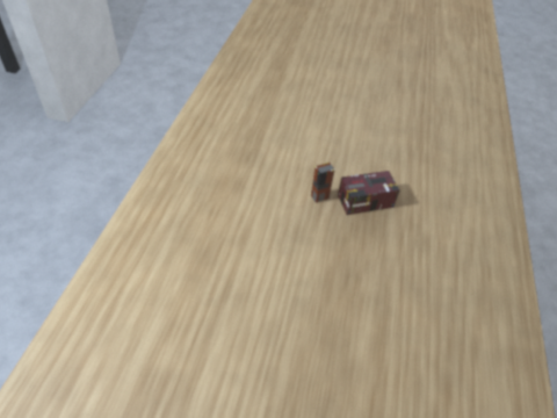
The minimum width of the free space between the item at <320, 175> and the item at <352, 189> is 0.6 inches.
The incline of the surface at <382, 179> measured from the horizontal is 0°.
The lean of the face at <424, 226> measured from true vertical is 90°.
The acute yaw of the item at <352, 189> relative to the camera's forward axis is 72°.
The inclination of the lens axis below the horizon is 49°.
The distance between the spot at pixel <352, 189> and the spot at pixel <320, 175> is 2.1 inches.
